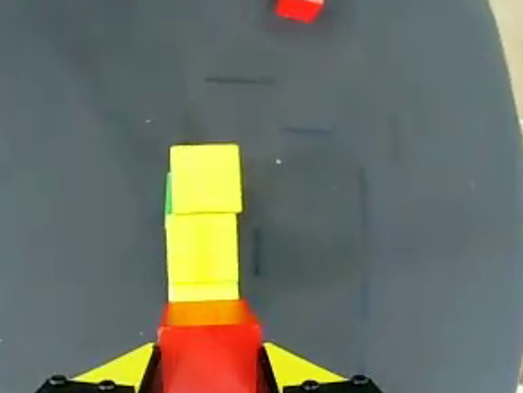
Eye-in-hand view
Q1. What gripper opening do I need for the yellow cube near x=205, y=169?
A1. Roughly 0.031 m.

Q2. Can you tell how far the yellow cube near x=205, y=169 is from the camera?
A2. About 0.166 m from the camera.

